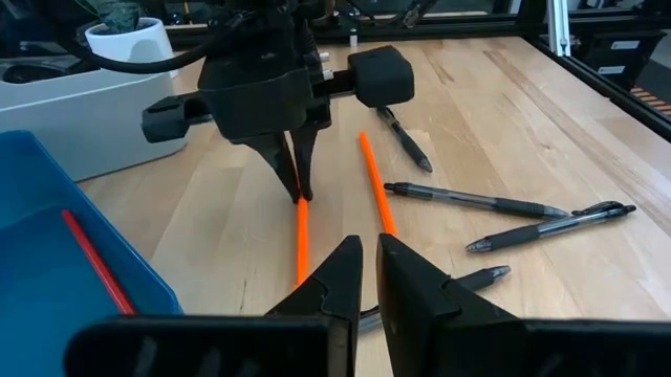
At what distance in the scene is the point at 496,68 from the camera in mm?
492

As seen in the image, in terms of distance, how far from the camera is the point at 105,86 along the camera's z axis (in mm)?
384

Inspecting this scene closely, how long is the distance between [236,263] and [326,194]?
0.095 m

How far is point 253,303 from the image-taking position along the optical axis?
0.212 meters

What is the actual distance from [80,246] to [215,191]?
10.6cm

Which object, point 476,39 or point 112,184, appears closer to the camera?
point 112,184

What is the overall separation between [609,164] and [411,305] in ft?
1.115

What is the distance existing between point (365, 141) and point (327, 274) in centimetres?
28.0

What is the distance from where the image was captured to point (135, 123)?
0.306 m

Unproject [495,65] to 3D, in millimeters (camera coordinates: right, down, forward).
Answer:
(232, -187, 499)

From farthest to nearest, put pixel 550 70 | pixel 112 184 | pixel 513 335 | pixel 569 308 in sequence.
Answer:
1. pixel 550 70
2. pixel 112 184
3. pixel 569 308
4. pixel 513 335

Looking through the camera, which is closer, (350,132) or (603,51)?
(350,132)

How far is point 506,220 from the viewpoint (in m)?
0.260

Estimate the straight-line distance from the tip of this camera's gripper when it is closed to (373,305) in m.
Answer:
0.111

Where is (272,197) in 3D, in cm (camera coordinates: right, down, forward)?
(-5.7, 0.5, 29.0)

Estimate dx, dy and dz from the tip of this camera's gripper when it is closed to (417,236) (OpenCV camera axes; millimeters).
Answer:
(48, 14, 141)

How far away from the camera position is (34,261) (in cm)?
24.4

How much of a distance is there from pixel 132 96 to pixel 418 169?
0.854 ft

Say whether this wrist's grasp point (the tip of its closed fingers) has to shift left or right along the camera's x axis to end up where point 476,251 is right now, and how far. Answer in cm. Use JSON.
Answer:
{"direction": "right", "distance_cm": 8.7}

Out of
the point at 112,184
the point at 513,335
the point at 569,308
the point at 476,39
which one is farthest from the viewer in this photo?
the point at 476,39

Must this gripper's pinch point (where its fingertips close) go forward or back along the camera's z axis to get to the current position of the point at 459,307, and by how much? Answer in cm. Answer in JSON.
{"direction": "back", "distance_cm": 4.9}

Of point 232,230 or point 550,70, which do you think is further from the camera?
point 550,70

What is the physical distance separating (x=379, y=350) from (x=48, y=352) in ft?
0.615

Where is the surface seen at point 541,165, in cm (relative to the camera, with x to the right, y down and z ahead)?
(18.7, -2.4, 31.1)

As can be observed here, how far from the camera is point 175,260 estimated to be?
0.789ft

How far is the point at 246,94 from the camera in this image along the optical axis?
0.176 metres

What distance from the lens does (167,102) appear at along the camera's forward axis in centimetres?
24.2
